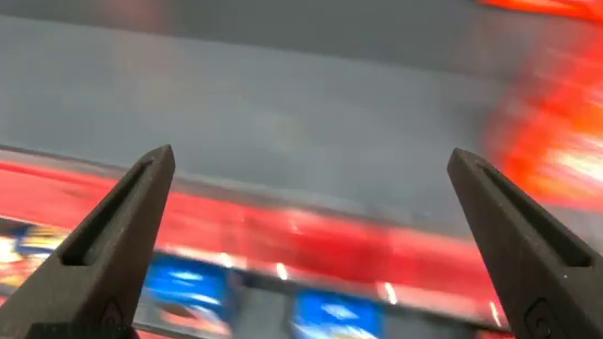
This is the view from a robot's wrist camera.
What is the depth value of the spot at pixel (435, 82)? Answer in a sentence.
=> The distance from the camera to the spot at pixel (435, 82) is 25.4 cm.
Quick sanity check: the spot at pixel (368, 133) more than 9 cm out from the camera? Answer yes or no.
=> yes
Let me know the depth of the spot at pixel (487, 102). Answer in a sentence.
=> Looking through the camera, the spot at pixel (487, 102) is about 24.3 cm away.
Need depth of the spot at pixel (515, 271) from the camera. Answer in a sentence.
=> As far as I can tell, the spot at pixel (515, 271) is 8.9 cm from the camera.
What's nearer the camera in this picture, the spot at pixel (485, 62) or the spot at pixel (238, 233)? Answer in a sentence.
=> Looking at the spot at pixel (485, 62) and the spot at pixel (238, 233), the camera sits closer to the spot at pixel (238, 233).
